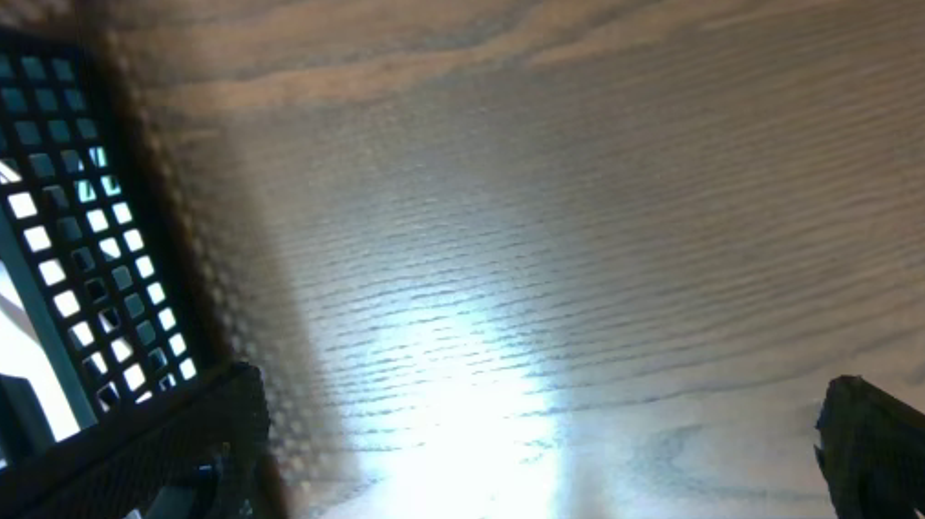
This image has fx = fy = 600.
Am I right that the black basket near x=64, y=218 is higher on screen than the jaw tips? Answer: yes
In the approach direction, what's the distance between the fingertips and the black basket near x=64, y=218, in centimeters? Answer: roughly 11.8 cm
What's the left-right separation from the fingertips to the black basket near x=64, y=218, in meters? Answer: left: 0.172 m
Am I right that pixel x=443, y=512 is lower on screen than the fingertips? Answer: yes
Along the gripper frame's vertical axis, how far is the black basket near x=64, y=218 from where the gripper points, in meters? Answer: down: 0.024 m
